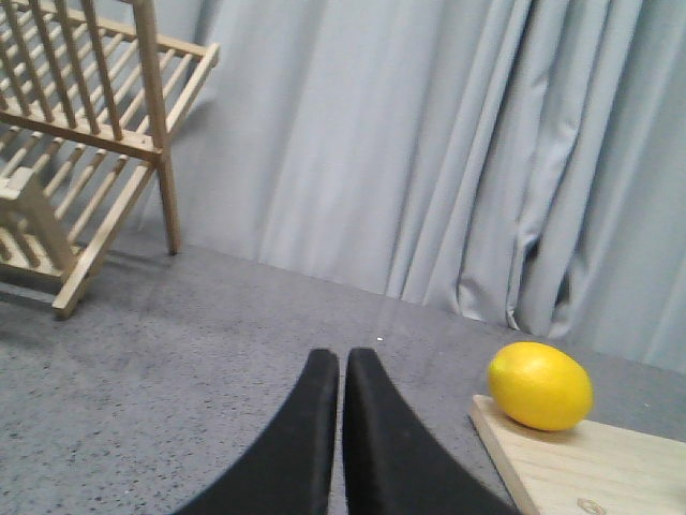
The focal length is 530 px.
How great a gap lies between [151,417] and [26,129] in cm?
33.7

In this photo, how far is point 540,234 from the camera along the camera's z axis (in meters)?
0.770

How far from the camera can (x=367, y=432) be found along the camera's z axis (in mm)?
80

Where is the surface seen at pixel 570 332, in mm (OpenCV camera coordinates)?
(341, 144, 801)

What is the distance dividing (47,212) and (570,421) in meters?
0.410

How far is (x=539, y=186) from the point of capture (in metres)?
0.743

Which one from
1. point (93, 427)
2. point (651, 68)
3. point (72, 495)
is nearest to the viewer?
point (72, 495)

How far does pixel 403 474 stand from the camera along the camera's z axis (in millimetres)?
67

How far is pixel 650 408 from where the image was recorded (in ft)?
2.004

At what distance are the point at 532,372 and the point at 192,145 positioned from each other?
555 millimetres

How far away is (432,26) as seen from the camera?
0.732 meters

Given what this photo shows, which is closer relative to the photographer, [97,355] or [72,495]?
[72,495]

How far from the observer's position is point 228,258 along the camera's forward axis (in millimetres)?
762

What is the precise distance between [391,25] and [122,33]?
348mm

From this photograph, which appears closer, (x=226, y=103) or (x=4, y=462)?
(x=4, y=462)

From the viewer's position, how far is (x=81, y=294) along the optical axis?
0.456 metres

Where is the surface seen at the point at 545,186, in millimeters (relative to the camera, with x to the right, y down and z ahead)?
(281, -70, 742)

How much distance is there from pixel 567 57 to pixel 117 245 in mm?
655

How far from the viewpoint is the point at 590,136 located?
0.738 meters

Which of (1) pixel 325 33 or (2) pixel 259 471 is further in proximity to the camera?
(1) pixel 325 33

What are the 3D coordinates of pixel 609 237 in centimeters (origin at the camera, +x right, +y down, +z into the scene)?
(38.5, 0.2, 77.2)

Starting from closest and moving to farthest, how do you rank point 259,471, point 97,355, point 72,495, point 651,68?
point 259,471 < point 72,495 < point 97,355 < point 651,68

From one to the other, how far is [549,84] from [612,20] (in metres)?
0.110
